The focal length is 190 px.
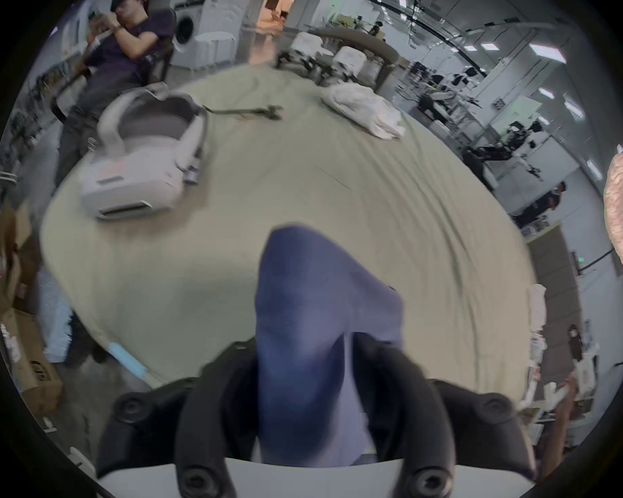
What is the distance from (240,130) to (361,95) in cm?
36.4

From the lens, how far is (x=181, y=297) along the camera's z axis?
194 mm

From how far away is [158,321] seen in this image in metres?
0.17

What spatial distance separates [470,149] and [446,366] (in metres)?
2.96

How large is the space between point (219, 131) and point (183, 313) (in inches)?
13.84

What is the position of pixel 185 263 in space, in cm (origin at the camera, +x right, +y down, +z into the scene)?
(-16.0, 1.9, 21.2)

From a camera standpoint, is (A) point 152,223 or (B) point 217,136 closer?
(A) point 152,223

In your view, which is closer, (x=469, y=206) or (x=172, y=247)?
(x=172, y=247)

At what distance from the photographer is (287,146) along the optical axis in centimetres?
36.1

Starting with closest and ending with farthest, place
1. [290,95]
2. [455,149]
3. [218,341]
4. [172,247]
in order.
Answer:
[218,341]
[172,247]
[290,95]
[455,149]

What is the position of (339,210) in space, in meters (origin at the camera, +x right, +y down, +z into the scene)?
(0.050, -0.068, 0.331)

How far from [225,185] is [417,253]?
1.222 feet

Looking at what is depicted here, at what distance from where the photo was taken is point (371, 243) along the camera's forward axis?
32.3 cm

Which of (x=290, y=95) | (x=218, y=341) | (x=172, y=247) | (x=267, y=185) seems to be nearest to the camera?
(x=218, y=341)

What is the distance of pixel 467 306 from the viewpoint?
1.120ft

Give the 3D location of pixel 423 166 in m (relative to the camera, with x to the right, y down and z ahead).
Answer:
(0.365, -0.271, 0.525)

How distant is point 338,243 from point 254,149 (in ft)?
0.79

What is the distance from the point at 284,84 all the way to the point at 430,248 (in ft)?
2.23

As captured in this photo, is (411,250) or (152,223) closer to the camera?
(152,223)

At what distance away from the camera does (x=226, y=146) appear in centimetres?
31.4

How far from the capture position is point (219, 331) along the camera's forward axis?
0.19 metres

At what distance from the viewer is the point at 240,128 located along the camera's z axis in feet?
1.14

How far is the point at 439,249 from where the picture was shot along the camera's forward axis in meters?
0.38
